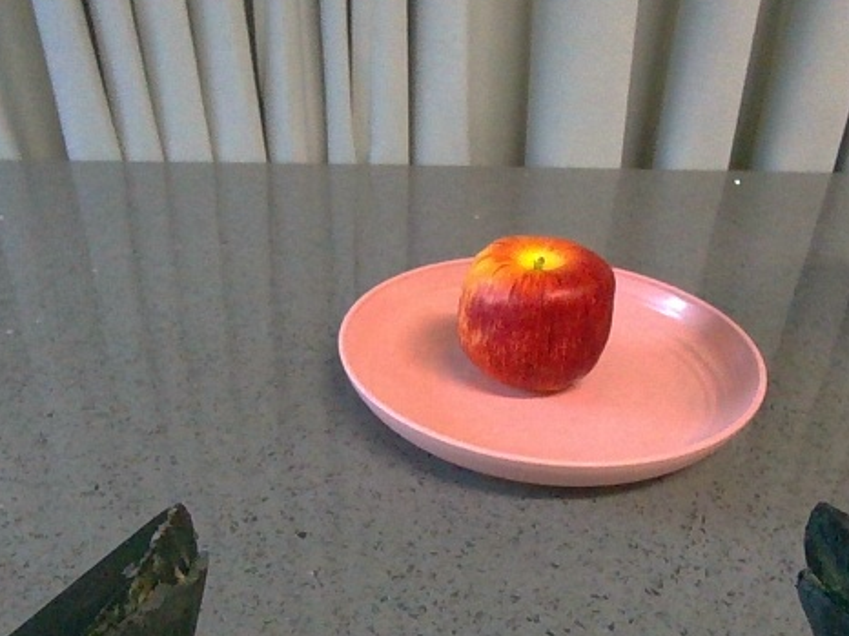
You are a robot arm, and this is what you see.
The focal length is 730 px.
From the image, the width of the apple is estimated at 2.6 inches.
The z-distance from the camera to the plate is 13.7 inches.
